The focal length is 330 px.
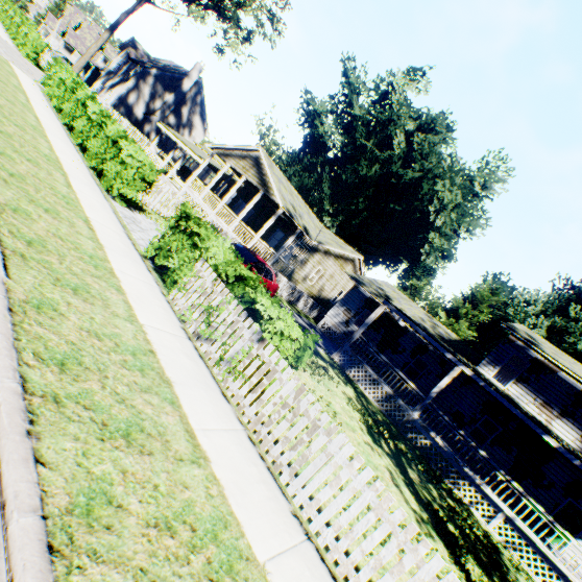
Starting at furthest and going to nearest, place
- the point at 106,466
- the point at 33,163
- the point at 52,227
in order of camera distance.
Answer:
1. the point at 33,163
2. the point at 52,227
3. the point at 106,466

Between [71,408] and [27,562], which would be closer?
[27,562]

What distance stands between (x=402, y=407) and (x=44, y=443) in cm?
1618

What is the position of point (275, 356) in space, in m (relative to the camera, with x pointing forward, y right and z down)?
(5.70, -0.25, 1.13)

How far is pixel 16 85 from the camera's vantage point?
14.7 meters

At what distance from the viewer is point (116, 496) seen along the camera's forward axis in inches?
114

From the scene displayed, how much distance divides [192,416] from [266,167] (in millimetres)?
20705

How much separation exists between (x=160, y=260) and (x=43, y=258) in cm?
326

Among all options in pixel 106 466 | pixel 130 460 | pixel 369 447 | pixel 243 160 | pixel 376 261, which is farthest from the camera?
pixel 376 261

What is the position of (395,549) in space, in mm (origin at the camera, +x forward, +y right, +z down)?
(3867, 1281, 3144)

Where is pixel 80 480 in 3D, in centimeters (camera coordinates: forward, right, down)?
(280, -176, 159)

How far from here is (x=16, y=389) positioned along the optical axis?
3.08m

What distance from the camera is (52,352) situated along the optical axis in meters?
3.78

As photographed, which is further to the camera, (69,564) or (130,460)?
(130,460)

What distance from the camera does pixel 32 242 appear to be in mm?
5384

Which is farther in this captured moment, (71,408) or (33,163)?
(33,163)

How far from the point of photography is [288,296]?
23.9m

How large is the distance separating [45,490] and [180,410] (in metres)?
2.05

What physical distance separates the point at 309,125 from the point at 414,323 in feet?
174

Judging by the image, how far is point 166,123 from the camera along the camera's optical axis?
147ft

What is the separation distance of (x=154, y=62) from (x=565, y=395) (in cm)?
5545

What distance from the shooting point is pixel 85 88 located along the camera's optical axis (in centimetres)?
1712

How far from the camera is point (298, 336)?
5946 mm
